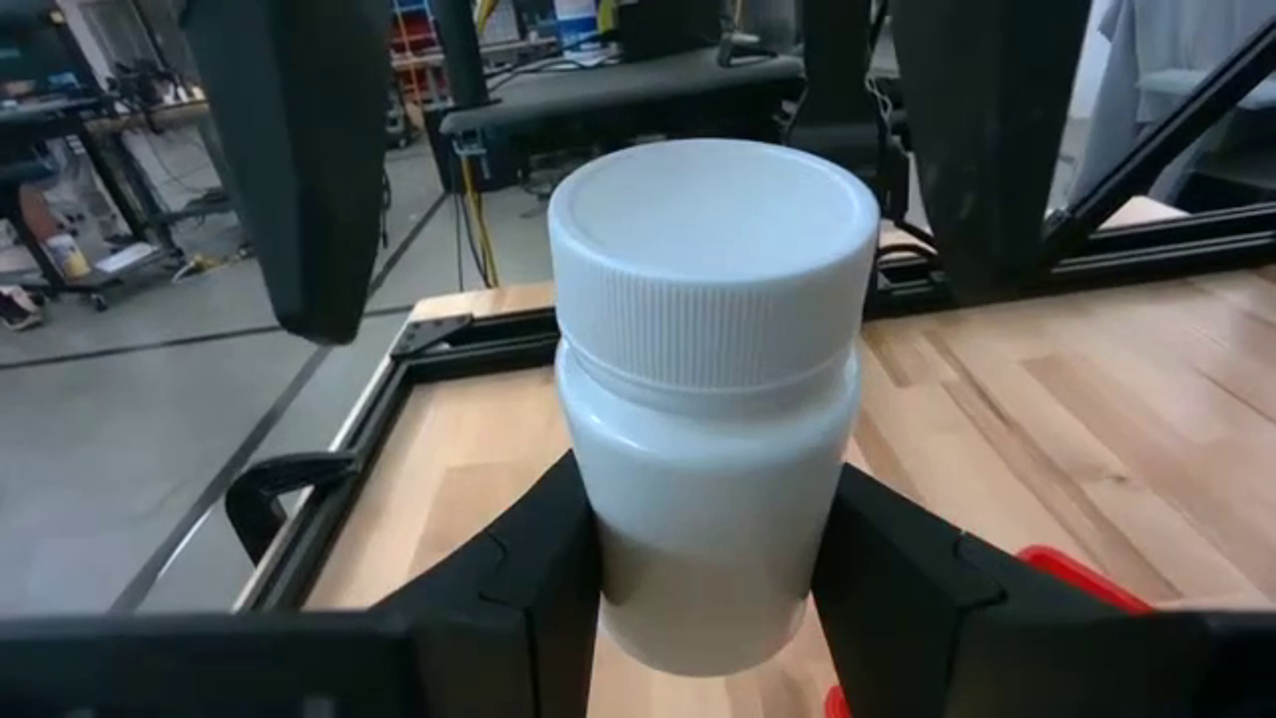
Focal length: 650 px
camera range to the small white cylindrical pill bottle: 2.4 inches
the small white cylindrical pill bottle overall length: 3.0 inches
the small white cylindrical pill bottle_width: 1.3 inches
